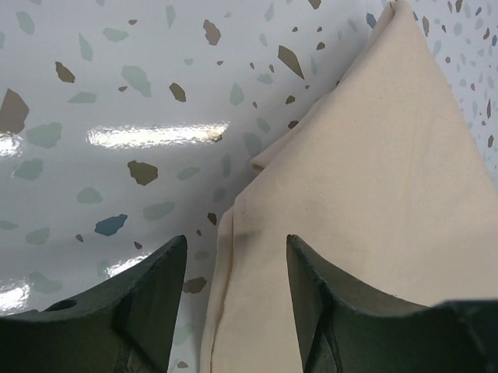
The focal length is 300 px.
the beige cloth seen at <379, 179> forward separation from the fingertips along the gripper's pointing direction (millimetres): 61
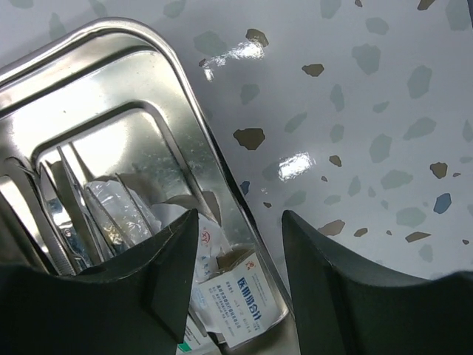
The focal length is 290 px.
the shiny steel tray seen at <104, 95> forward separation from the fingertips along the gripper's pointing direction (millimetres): 70
